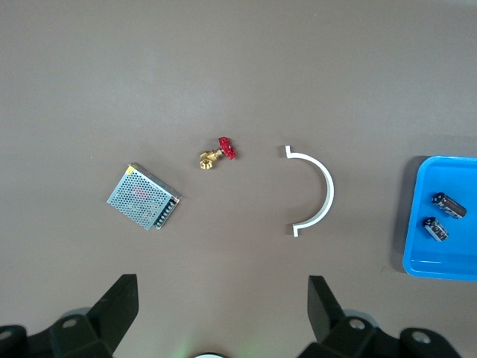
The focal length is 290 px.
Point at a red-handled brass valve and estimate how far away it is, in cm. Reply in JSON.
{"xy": [207, 156], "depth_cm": 60.4}
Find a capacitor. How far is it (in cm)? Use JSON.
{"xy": [444, 201], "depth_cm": 58.8}
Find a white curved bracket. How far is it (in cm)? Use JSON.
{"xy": [330, 186], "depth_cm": 60.6}
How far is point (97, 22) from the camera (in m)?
0.596
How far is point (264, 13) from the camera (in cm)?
57.7
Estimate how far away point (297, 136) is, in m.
0.615
